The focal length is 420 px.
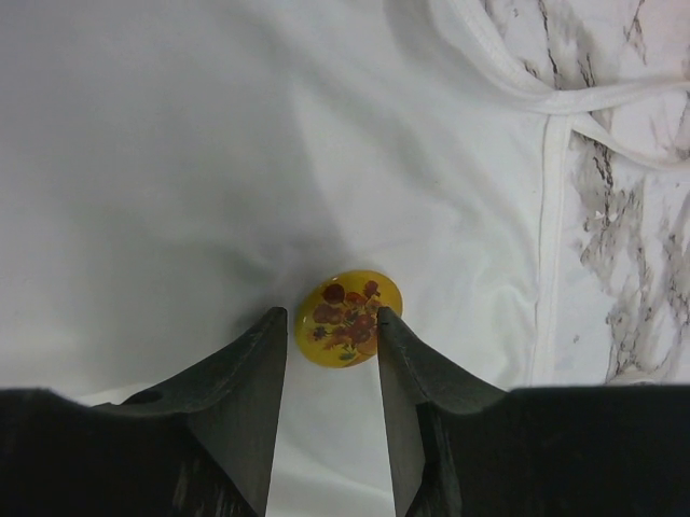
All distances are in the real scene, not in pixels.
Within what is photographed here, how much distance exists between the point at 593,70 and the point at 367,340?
14.0 cm

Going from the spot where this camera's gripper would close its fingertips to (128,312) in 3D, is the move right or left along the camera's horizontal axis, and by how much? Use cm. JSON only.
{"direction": "left", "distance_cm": 6.6}

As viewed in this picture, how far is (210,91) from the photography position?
4.92 inches

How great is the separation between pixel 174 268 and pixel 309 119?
0.07 m

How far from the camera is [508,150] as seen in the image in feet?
0.54

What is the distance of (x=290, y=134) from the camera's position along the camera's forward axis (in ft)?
0.45

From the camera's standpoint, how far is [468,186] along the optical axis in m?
0.17

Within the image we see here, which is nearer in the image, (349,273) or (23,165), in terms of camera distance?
(23,165)

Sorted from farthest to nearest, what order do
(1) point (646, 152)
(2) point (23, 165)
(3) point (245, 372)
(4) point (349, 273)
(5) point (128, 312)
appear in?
(1) point (646, 152) → (4) point (349, 273) → (5) point (128, 312) → (2) point (23, 165) → (3) point (245, 372)

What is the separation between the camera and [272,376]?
11.7 centimetres

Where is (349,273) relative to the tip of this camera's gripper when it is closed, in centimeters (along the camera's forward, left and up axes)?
(1.0, -0.7, 1.5)

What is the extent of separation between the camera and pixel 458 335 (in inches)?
7.44

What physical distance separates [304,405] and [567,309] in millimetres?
135

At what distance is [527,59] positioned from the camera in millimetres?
155

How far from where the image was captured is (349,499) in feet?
0.66

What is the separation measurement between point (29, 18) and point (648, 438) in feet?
0.48

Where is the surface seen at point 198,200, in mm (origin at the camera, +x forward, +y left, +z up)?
(134, 47, 19)

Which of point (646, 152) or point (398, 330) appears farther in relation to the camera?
point (646, 152)

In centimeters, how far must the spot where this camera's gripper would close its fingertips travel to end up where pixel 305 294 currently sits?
1.5

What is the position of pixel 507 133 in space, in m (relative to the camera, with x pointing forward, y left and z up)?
(0.163, -0.062, 0.049)

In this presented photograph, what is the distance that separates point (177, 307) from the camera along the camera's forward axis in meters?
0.14

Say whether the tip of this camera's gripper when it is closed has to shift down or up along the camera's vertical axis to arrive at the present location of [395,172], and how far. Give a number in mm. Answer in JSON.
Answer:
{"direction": "up", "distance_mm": 51}

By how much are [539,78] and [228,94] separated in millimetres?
116

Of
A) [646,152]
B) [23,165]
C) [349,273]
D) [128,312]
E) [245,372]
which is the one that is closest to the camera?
[245,372]

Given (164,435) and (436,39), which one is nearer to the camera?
(164,435)

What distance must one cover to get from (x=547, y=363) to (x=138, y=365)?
0.619 ft

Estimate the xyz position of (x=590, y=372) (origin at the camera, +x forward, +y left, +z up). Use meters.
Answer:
(0.230, -0.133, -0.061)
